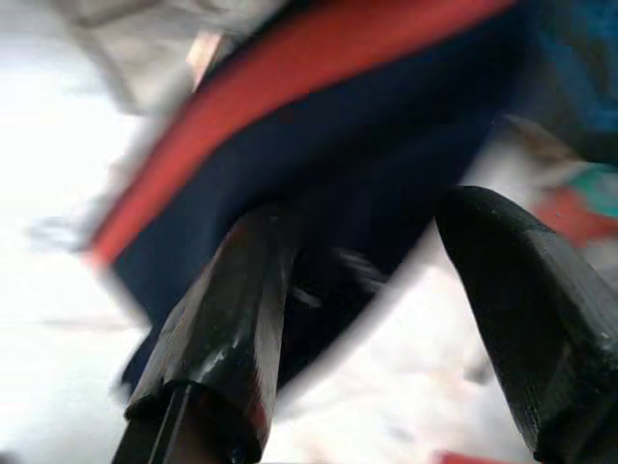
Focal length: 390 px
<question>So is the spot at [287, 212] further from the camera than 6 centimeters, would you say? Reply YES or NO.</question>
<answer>YES</answer>
